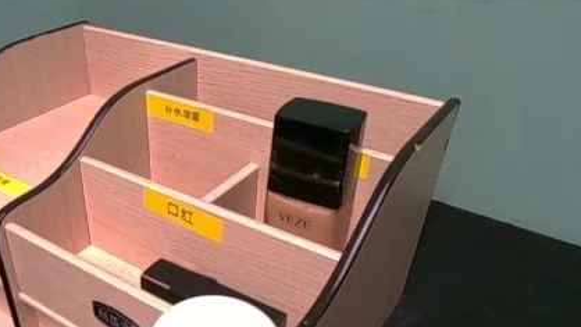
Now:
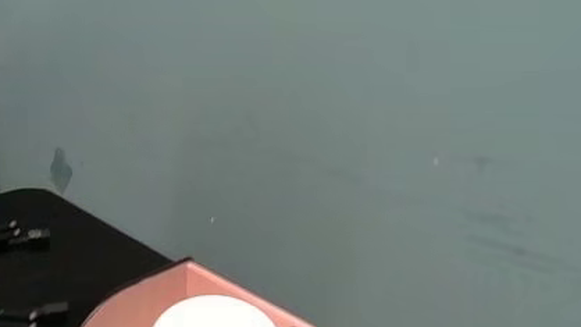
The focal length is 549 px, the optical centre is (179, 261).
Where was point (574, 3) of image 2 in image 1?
out of view
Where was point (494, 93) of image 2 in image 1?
out of view
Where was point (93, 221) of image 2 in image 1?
out of view
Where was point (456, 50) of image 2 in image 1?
out of view
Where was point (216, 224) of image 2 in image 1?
hidden
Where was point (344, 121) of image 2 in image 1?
out of view
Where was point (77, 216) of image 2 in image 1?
out of view
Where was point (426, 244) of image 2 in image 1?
out of view
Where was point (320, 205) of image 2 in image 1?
out of view
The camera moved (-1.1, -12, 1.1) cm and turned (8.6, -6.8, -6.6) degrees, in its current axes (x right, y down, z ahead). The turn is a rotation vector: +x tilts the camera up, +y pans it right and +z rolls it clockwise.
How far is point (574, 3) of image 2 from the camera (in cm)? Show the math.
Match in image 1: out of view, so can't triangulate
Depth ≈ 32.7 cm
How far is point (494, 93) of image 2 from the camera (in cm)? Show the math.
Match in image 1: out of view, so can't triangulate
Depth ≈ 37.6 cm
